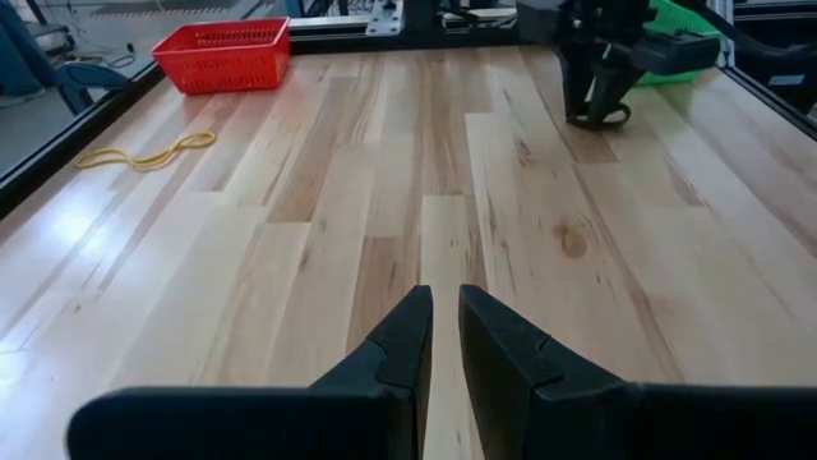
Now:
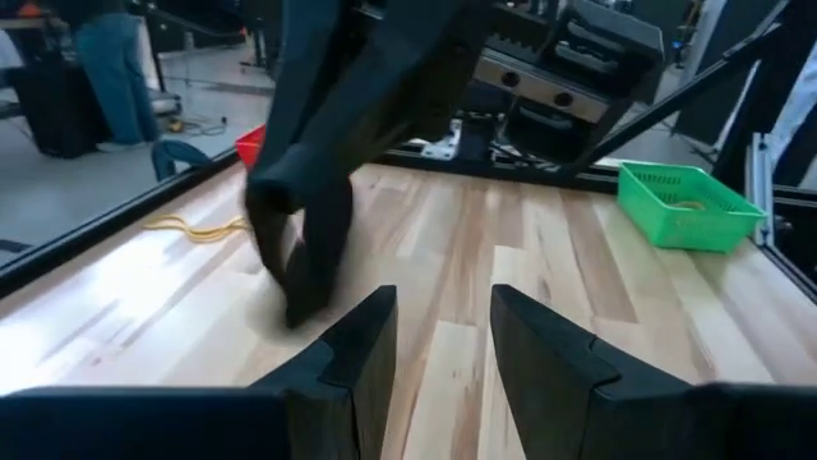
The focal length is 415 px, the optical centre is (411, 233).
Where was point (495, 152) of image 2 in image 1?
[445, 17]
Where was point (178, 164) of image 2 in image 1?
[92, 91]
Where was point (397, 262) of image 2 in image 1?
[367, 148]
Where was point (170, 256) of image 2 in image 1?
[118, 190]
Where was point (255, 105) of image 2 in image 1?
[163, 22]
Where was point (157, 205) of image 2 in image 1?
[85, 140]
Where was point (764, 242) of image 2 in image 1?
[726, 63]
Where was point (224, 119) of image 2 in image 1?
[130, 46]
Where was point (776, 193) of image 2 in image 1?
[736, 11]
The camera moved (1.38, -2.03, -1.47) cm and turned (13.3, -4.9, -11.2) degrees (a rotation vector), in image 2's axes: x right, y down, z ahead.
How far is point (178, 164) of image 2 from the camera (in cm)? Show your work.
Match in image 1: (92, 91)
Lens distortion: small
Without the rotation = (92, 91) rotated by (-13.3, 4.9, 11.2) degrees = (182, 148)
Shift in y = 148 - 164 = -16 px
Pixels from centre = 148 - 233 = -85 px
Depth = (focal length · move down - pixels from centre · move ahead) / shift = (415 · (-2.03) - (-85) · (-1.47)) / (-16) = (-842.45 - 124.95) / (-16) = -967.4 / (-16) = 60.5 cm
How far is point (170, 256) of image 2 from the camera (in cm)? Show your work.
Match in image 1: (118, 190)
Lens distortion: small
Without the rotation = (118, 190) rotated by (-13.3, 4.9, 11.2) degrees = (175, 236)
Shift in y = 236 - 256 = -20 px
Pixels from centre = 236 - 233 = 3 px
Depth = (focal length · move down - pixels from centre · move ahead) / shift = (415 · (-2.03) - 3 · (-1.47)) / (-20) = (-842.45 - (-4.41)) / (-20) = -838.04 / (-20) = 41.9 cm
